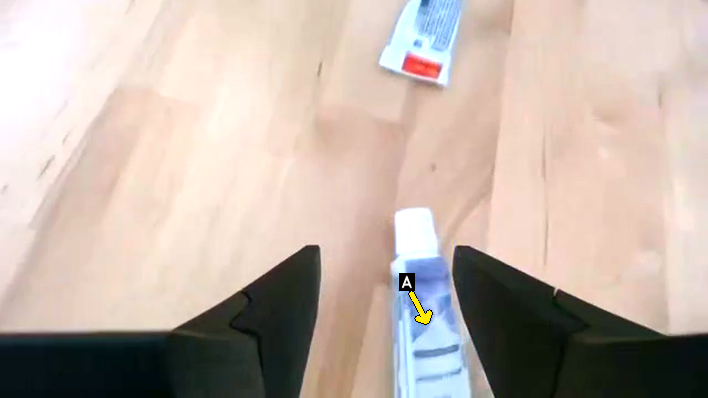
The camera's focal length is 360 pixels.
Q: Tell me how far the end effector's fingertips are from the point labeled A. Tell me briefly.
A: The gap between the jaw tips and the point labeled A is about 1.5 inches.
